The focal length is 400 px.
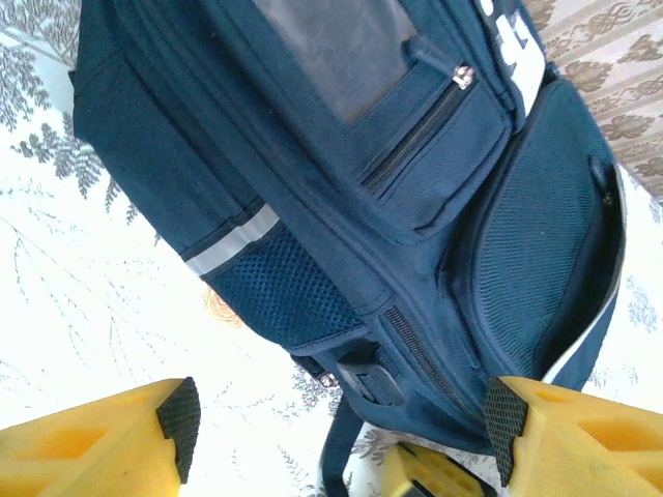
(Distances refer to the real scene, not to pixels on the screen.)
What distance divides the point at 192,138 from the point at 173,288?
101mm

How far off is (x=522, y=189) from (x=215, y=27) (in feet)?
0.622

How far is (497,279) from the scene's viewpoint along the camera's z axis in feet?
0.715

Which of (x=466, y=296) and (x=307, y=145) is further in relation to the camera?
(x=466, y=296)

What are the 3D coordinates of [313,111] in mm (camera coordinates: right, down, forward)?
(-9, -56, 165)

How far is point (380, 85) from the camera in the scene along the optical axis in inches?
7.64

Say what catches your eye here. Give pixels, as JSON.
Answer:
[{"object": "silver-grey band", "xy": [232, 239]}]

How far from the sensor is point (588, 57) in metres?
0.518

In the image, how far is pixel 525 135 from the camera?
25.5 cm

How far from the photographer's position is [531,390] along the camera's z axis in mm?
80

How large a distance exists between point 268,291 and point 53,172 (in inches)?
5.22

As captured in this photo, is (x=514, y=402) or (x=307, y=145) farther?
(x=307, y=145)

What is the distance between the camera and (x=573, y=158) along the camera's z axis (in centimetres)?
30.3

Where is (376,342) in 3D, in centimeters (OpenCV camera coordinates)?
(2.0, 4.5, 19.4)

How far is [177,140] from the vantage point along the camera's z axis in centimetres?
17.7

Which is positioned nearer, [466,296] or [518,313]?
[466,296]

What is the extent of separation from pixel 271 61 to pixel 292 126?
2.6cm

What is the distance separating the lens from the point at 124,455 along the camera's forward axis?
0.064 meters
